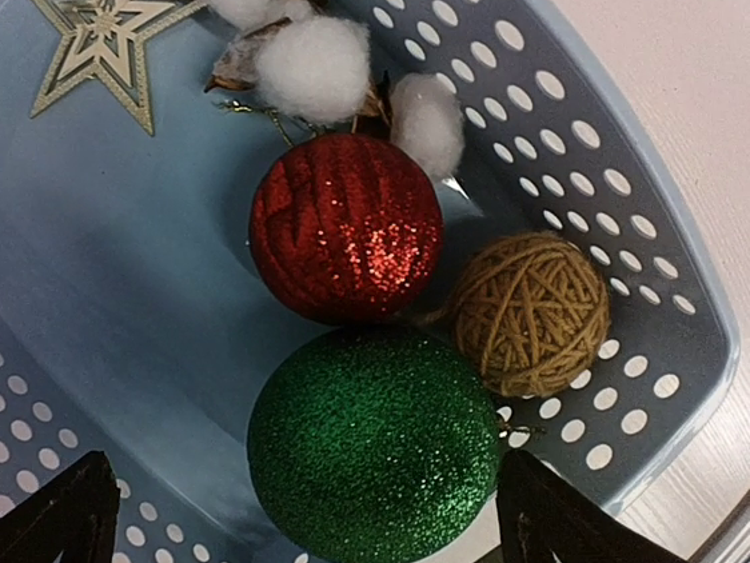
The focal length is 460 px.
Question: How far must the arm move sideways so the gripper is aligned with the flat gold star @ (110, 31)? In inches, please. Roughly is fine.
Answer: 3 in to the left.

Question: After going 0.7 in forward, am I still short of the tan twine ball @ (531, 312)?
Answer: Yes.

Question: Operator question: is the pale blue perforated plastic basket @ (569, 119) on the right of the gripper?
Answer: Yes.

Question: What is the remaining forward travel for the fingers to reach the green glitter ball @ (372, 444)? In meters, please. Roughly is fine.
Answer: Approximately 0.01 m.

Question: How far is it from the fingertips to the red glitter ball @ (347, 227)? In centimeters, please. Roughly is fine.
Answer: Approximately 6 cm.

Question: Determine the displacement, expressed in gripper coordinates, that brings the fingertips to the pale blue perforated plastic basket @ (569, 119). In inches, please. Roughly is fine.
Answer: 2 in to the right / 3 in up / 1 in forward.

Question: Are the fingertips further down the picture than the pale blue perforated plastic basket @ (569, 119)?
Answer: Yes.

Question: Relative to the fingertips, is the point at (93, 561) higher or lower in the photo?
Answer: Lower.

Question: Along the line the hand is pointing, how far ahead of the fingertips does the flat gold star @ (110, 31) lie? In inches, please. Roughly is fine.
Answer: Approximately 4 in.

